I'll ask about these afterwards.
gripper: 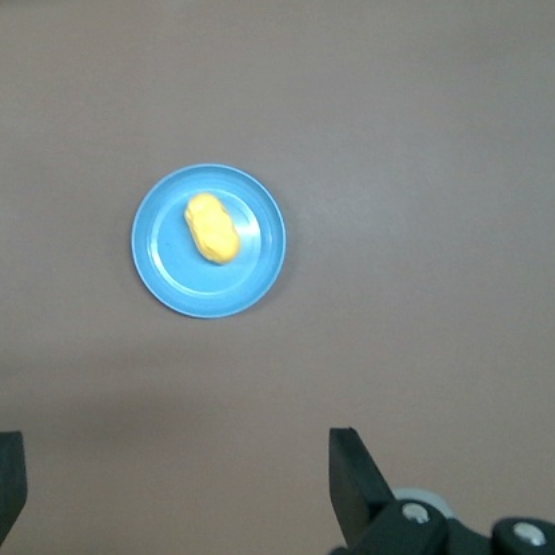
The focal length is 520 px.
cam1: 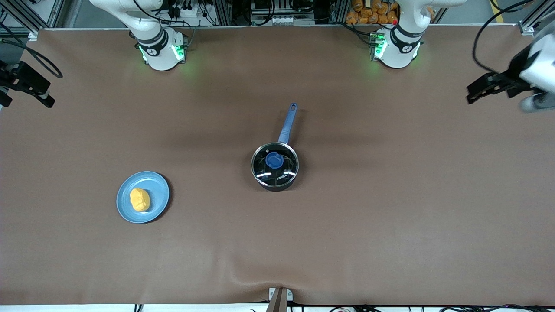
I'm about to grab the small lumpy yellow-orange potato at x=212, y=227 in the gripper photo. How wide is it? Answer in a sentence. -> The real-world width of the small lumpy yellow-orange potato at x=212, y=227 in the gripper photo is close to 5.3 cm.
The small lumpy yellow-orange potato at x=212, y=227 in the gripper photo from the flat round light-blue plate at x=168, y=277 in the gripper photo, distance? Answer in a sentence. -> distance from the small lumpy yellow-orange potato at x=212, y=227 in the gripper photo to the flat round light-blue plate at x=168, y=277 in the gripper photo is roughly 9.5 cm
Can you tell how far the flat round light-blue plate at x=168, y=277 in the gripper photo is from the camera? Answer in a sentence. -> The camera is separated from the flat round light-blue plate at x=168, y=277 in the gripper photo by 67.5 cm.
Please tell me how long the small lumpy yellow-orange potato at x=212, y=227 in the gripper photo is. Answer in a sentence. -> The estimated length of the small lumpy yellow-orange potato at x=212, y=227 in the gripper photo is 9.1 cm.
